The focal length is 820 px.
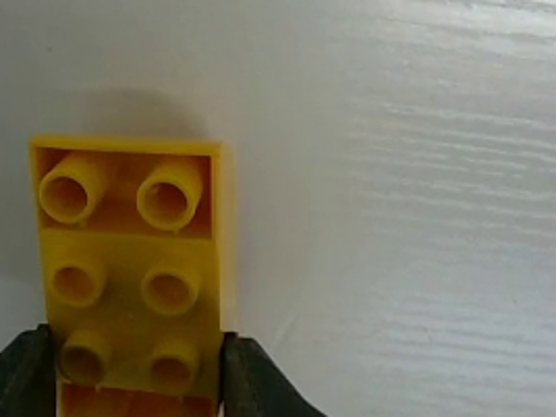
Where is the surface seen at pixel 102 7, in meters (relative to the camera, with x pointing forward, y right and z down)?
(0.140, -0.030, -0.035)

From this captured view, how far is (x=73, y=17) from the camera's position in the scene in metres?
0.140

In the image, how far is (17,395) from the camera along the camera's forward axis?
10.8 centimetres

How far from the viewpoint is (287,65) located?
5.68 inches

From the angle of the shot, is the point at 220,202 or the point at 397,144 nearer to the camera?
the point at 220,202

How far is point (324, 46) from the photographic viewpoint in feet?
0.471

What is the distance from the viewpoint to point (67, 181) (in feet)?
0.429

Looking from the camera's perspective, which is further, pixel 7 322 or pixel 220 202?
pixel 7 322

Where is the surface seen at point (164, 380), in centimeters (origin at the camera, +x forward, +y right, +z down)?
(14.1, -2.0, 3.0)

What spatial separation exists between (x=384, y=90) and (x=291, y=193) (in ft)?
0.082

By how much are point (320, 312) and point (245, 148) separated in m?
0.037

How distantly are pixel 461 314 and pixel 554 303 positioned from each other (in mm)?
18

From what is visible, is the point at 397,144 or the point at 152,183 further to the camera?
the point at 397,144

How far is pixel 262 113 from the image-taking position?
0.484 ft

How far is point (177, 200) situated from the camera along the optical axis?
130 millimetres

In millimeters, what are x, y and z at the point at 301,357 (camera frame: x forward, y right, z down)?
(166, 5, 30)

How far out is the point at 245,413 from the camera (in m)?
0.105

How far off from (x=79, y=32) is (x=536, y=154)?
0.275 ft

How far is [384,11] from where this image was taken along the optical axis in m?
0.142

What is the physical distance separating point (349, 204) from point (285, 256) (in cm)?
1.6
